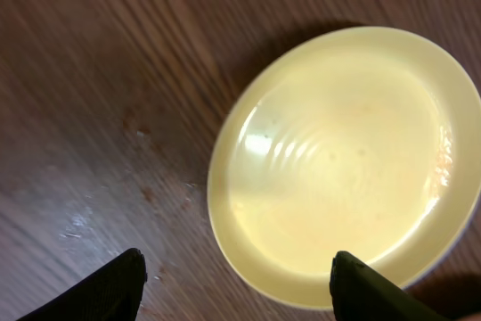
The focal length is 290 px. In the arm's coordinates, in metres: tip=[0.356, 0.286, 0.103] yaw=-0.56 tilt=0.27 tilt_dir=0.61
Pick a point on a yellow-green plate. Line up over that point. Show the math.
Yellow-green plate: at (349, 160)
Spot straight below the gripper: (221, 182)
Error right in the picture: about 0.089 m
Error up in the picture: about 0.012 m
Picture right, in the arm's axes = (cos(yaw), sin(yaw)) = (cos(-0.56), sin(-0.56)) = (0.847, -0.531)
Picture up, in the arm's axes = (-sin(yaw), cos(yaw)) = (0.531, 0.847)
Move = error right * picture right + error up * picture up = 0.089 * (0.847, -0.531) + 0.012 * (0.531, 0.847) = (0.082, -0.037) m
New position = tip + move = (0.356, 0.286) + (0.082, -0.037) = (0.438, 0.249) m
Distance to move = sqrt(0.082^2 + (-0.037)^2) = 0.090 m
Lined up before the move (within 0.02 m)? 0.090 >= 0.02, so no
